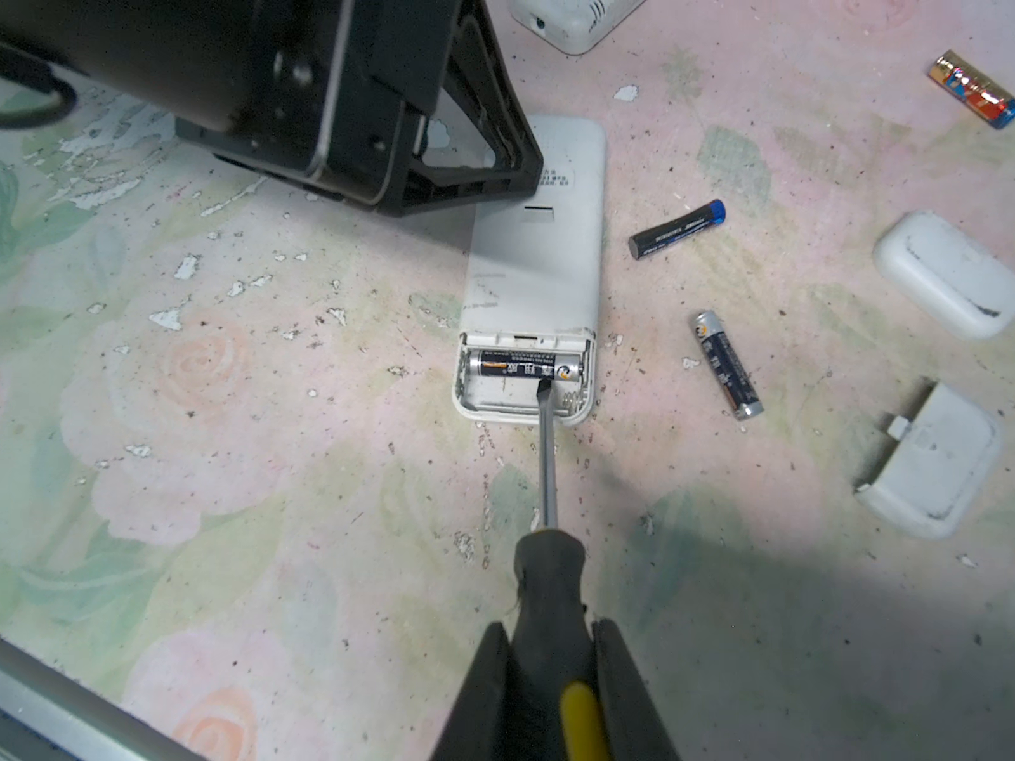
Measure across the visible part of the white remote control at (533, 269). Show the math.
Physical size ≈ 5.4 cm
Opposite edges: (467, 266), (600, 273)
Size in pixels = sqrt((600 - 467)^2 + (273 - 266)^2) = 133 px
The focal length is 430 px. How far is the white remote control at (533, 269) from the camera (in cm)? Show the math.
Depth = focal length * physical size / size in pixels = 430 * 5.4 / 133 = 17.5 cm
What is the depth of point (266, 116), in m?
0.090
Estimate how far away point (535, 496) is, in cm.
16.2
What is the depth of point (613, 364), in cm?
17.6
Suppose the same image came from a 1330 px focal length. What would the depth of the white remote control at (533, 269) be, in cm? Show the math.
Depth = focal length * physical size / size in pixels = 1330 * 5.4 / 133 = 54.0 cm
